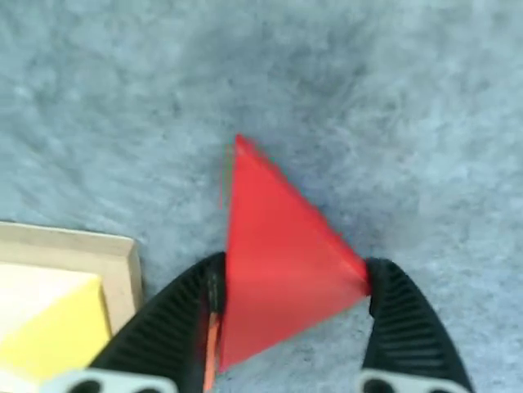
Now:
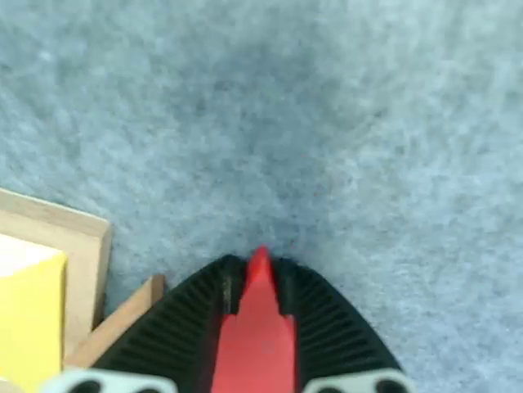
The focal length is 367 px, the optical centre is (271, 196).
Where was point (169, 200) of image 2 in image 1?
[177, 204]
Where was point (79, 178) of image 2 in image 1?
[90, 199]
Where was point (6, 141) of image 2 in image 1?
[16, 180]
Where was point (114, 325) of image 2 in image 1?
hidden
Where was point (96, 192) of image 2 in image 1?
[109, 211]
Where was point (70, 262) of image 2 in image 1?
[104, 282]
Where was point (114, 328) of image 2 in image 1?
hidden
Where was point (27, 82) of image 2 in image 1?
[15, 121]
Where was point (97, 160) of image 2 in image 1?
[100, 180]
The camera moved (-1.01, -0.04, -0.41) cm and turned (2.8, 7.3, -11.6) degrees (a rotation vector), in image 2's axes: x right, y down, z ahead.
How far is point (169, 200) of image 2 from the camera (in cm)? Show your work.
In image 1: (177, 204)
Lens distortion: small
Without the rotation = (177, 204) rotated by (-2.8, -7.3, 11.6) degrees = (124, 198)
Shift in x = 124 - 169 = -45 px
Pixels from centre = 124 - 271 = -147 px
Depth = (focal length * move right - pixels from centre * move ahead) / shift = (367 * (-1.01) - (-147) * (-0.41)) / (-45) = (-370.67 - 60.27) / (-45) = -430.94 / (-45) = 9.6 cm
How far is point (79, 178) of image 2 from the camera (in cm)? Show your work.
In image 1: (90, 199)
Lens distortion: small
Without the rotation = (90, 199) rotated by (-2.8, -7.3, 11.6) degrees = (30, 174)
Shift in x = 30 - 79 = -49 px
Pixels from centre = 30 - 271 = -241 px
Depth = (focal length * move right - pixels from centre * move ahead) / shift = (367 * (-1.01) - (-241) * (-0.41)) / (-49) = (-370.67 - 98.81) / (-49) = -469.48 / (-49) = 9.6 cm
